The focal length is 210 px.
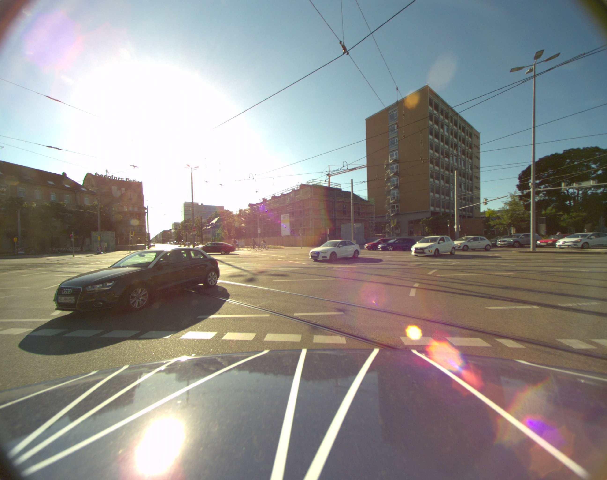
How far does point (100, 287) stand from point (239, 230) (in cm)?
7780

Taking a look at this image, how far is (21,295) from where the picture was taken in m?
7.28

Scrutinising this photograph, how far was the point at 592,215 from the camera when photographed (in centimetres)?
4322

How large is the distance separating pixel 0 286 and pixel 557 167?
81082 millimetres

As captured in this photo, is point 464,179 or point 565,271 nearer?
point 565,271

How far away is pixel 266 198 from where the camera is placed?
71.9 m

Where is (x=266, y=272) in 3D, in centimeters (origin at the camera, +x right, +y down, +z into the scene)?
(-194, 154, 1095)

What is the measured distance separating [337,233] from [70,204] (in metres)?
67.2

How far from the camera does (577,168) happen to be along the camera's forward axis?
4553cm

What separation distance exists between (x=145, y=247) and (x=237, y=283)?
64.3 m

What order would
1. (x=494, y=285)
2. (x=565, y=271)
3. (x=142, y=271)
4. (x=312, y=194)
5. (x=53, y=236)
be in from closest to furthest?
(x=142, y=271) < (x=494, y=285) < (x=565, y=271) < (x=312, y=194) < (x=53, y=236)

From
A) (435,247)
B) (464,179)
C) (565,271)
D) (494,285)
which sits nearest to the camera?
(494,285)

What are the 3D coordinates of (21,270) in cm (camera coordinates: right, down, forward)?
(-1997, 196, 1502)

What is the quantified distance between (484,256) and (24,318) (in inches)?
885

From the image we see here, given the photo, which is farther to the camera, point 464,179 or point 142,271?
point 464,179

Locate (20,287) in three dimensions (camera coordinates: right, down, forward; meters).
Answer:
(-11.50, 1.84, 8.63)

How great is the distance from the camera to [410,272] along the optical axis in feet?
32.0

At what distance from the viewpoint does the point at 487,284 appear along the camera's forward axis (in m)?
7.18

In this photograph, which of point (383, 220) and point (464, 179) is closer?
point (383, 220)

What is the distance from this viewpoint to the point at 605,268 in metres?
9.46

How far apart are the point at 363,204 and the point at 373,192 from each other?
13.5 metres

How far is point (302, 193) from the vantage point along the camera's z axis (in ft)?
159

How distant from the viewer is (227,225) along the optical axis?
78707 mm
